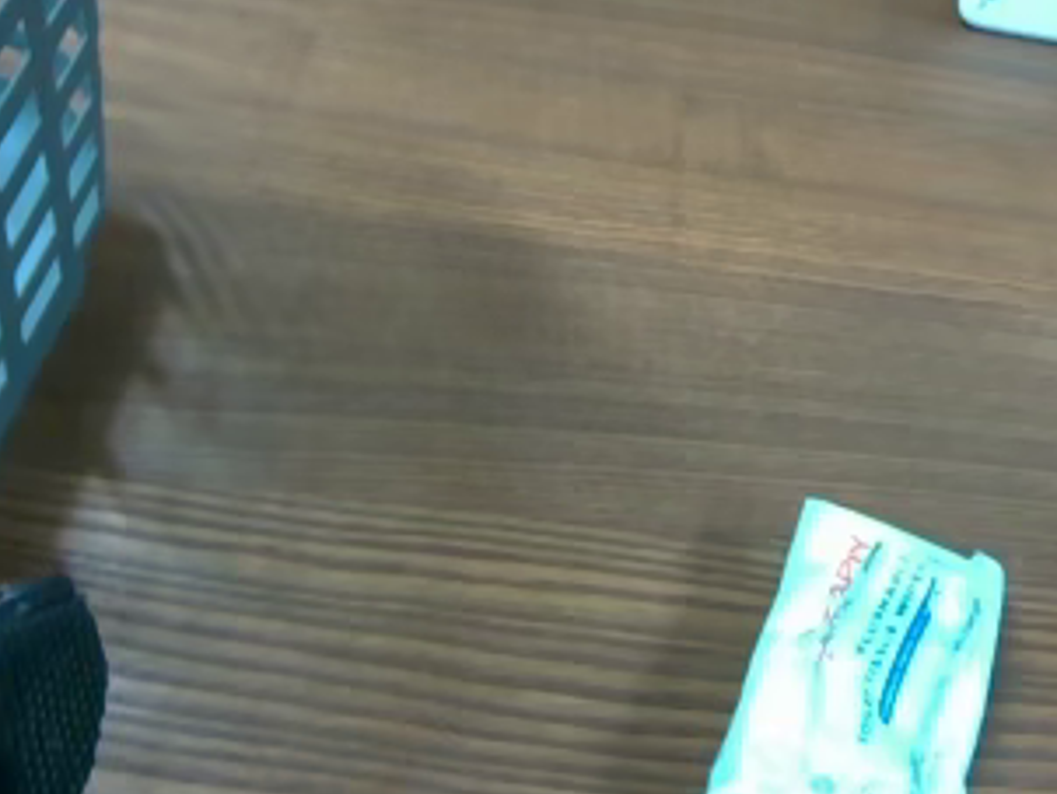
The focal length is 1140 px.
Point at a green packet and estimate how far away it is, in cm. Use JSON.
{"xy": [838, 781], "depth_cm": 30.7}
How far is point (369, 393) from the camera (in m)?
0.386
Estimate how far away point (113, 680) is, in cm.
31.1
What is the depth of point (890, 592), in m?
0.343
